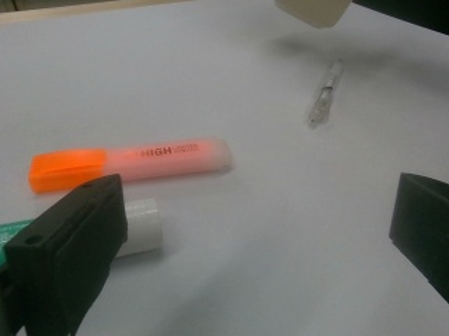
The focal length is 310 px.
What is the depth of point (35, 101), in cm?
24.2
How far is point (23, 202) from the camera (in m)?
0.173
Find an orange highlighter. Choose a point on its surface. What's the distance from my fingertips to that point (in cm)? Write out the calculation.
Where the fingertips would meet: pixel (254, 188), depth ~ 11.4 cm
Orange highlighter: pixel (62, 168), depth ~ 17.7 cm
Forward = object depth - fingertip depth = 17.7 - 11.4 = 6.3 cm
Right of the fingertips ~ -10.7 cm
Down from the fingertips ~ -0.7 cm
Distance = sqrt(forward**2 + right**2 + down**2) = sqrt(6.3**2 + (-10.7)**2 + (-0.7)**2) = 12.4 cm
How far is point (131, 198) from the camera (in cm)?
18.5
